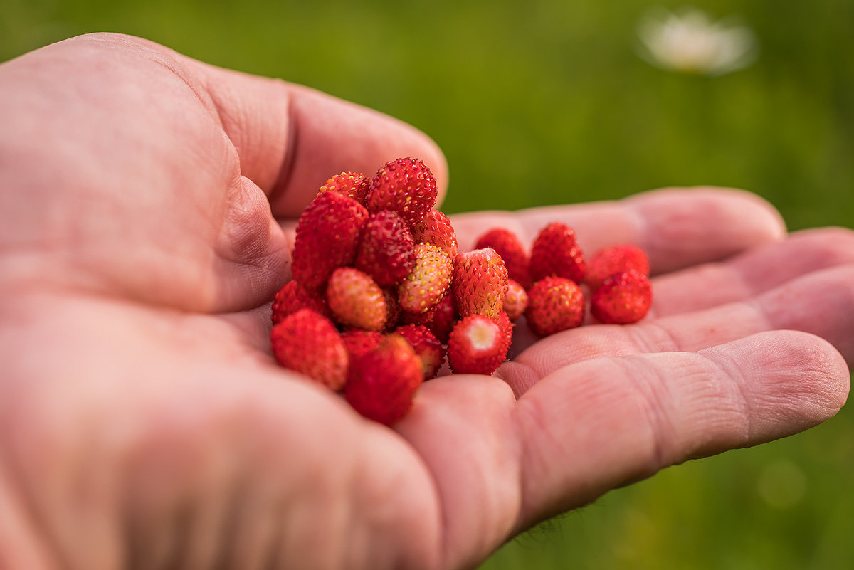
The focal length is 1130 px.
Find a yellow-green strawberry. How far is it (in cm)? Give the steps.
Position in the image: (425, 279)
Edge pixels: (410, 312), (440, 248)
Size in pixels = sqrt((440 - 410)^2 + (312 - 248)^2) = 71 px
Physical size ≈ 1.2 cm
Distance = focal length * physical size / size in pixels = 1130 * 1.2 / 71 = 19.1 cm
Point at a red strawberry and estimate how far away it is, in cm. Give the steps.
Position in the image: (326, 237)
Edge pixels: (302, 285), (346, 196)
Size in pixels = sqrt((346 - 302)^2 + (285 - 196)^2) = 99 px
Physical size ≈ 1.6 cm
Distance = focal length * physical size / size in pixels = 1130 * 1.6 / 99 = 18.3 cm
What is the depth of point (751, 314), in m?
0.210
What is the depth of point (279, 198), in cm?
22.9
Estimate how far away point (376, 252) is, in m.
0.185
